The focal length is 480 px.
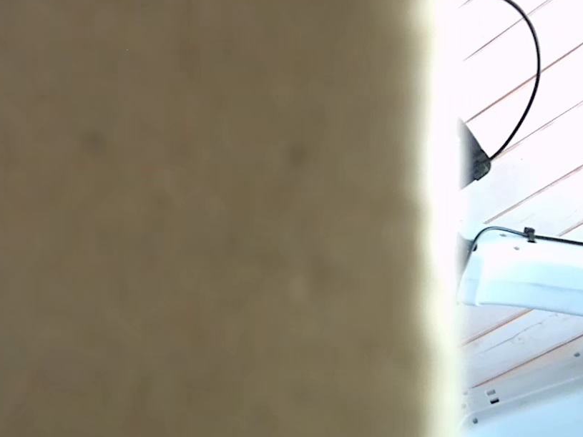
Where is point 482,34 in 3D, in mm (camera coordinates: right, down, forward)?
(280, -260, 743)

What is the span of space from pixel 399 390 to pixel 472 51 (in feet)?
2.509

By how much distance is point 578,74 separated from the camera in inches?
29.72

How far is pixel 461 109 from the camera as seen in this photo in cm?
77.9

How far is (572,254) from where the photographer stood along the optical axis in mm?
462

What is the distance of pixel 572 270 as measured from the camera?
456mm

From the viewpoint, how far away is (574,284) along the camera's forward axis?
45.8 cm

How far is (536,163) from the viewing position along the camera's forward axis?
797mm

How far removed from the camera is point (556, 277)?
457 millimetres

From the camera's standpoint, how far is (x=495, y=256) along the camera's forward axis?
1.483 feet

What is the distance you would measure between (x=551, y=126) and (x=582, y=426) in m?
0.428

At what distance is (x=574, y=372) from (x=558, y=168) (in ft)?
1.238

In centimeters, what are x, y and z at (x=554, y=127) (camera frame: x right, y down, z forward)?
(38.6, -13.3, 78.0)

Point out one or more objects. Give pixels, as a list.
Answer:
- cardboard wall [66,153]
